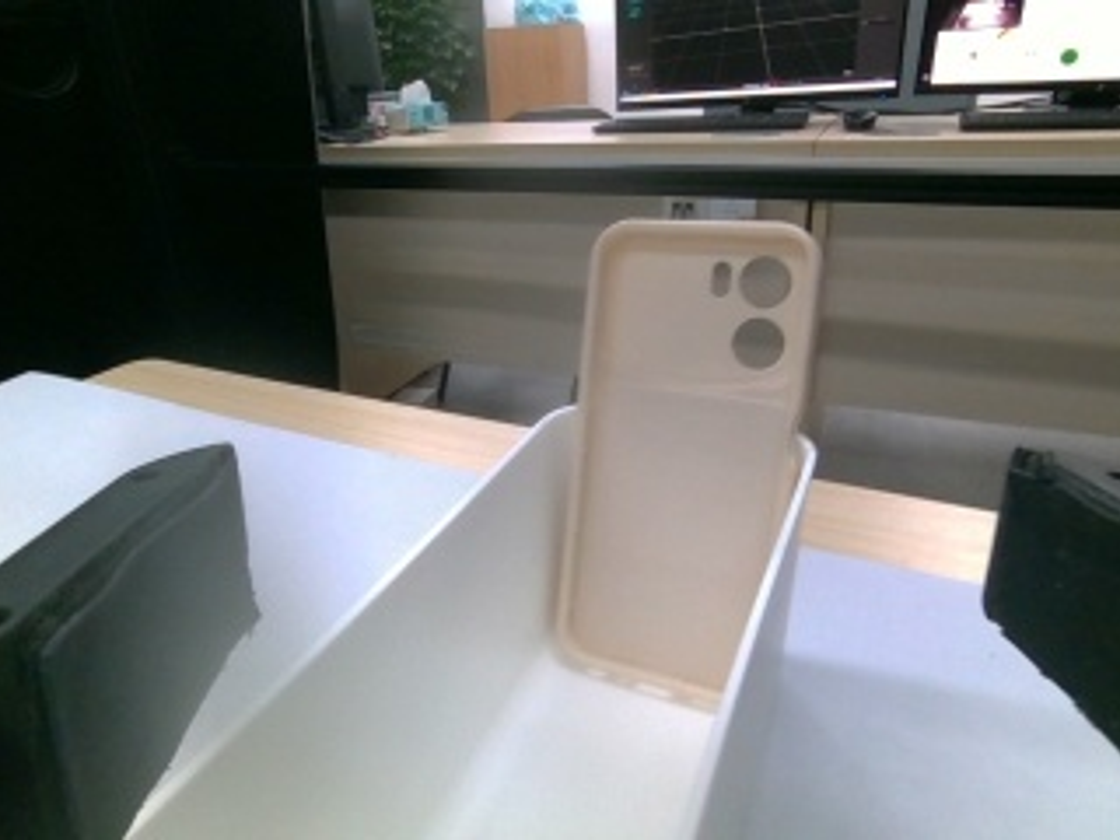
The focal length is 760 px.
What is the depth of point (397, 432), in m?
0.541
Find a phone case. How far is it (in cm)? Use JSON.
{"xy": [698, 341], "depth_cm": 26.9}
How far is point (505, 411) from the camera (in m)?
2.097
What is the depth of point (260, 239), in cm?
143.8
